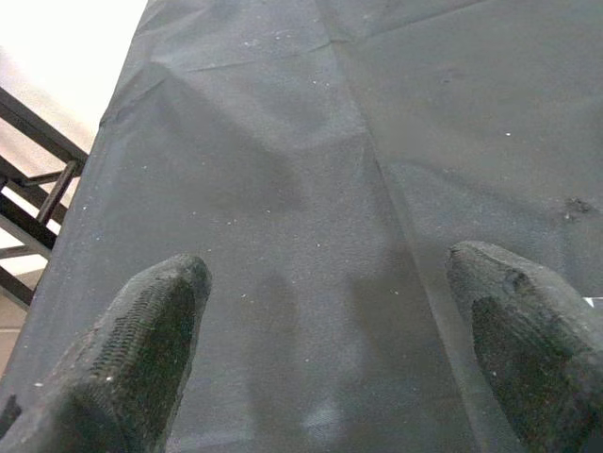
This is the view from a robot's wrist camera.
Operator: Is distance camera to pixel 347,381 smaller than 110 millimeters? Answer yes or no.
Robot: no
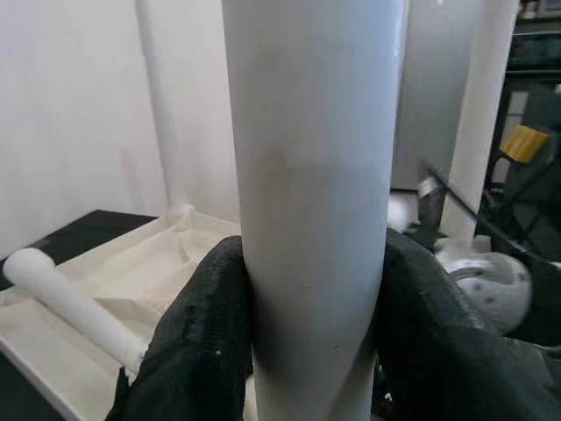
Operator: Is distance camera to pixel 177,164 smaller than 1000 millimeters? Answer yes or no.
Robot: yes
